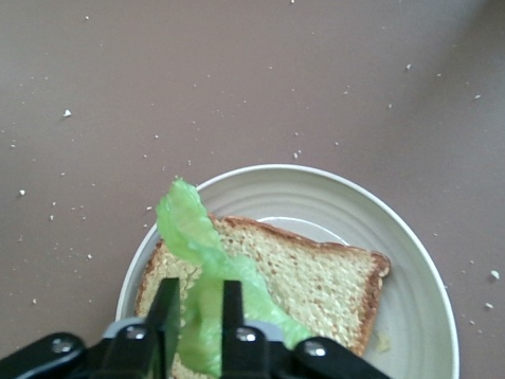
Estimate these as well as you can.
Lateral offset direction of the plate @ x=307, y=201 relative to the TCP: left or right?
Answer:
right
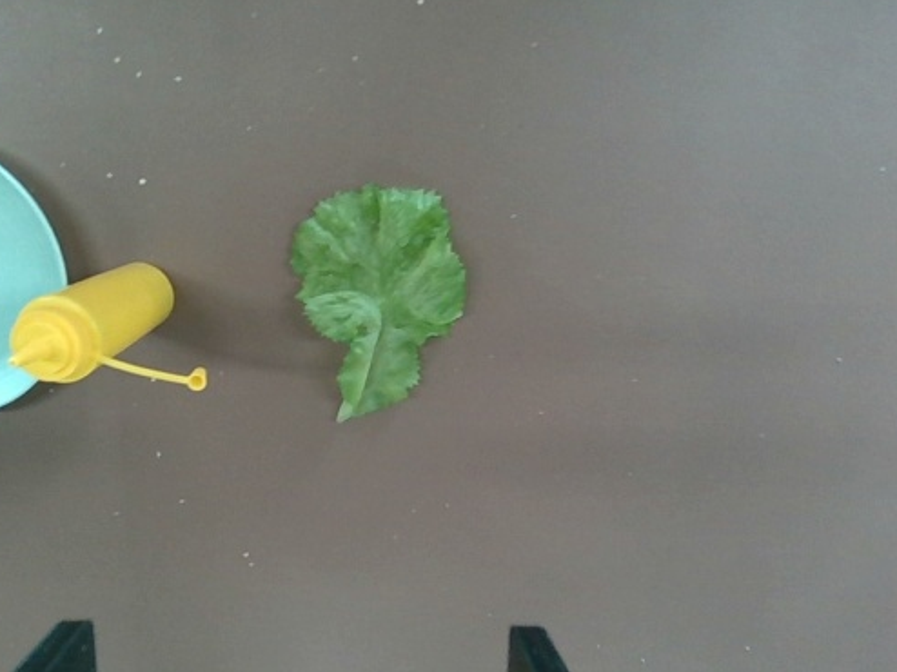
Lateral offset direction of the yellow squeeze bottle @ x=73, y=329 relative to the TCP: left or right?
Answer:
left
